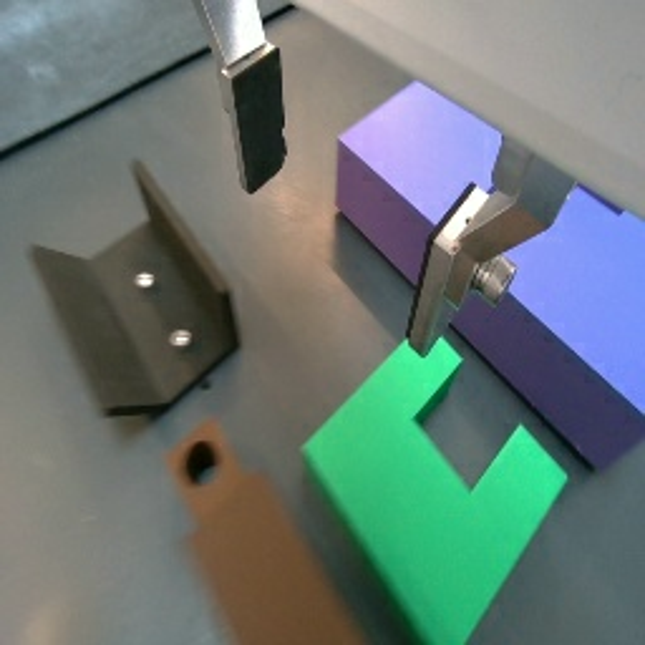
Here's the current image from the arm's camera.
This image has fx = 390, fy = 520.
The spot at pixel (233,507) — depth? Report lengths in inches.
I'd say 5.0 in.
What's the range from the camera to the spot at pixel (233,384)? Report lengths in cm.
26.1 cm.
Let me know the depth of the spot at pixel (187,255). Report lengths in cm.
Around 25.6 cm.
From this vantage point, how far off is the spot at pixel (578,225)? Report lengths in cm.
It's about 25.3 cm away.
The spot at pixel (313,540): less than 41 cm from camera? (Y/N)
Y.
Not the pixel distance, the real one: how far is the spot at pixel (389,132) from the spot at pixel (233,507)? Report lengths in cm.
Somewhere around 23.8 cm.
